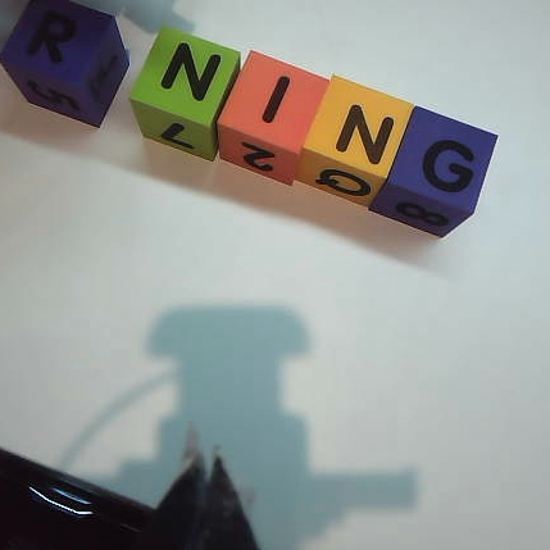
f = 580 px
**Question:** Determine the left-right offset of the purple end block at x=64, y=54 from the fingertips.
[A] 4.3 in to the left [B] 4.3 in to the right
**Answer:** A

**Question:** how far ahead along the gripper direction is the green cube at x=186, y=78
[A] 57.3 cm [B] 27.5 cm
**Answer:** B

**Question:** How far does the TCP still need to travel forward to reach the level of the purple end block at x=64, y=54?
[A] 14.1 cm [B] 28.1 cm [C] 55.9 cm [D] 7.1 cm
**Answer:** B

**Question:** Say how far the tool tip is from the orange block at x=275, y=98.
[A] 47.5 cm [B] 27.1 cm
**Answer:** B

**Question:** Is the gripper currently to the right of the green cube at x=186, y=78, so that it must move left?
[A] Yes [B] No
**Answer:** A

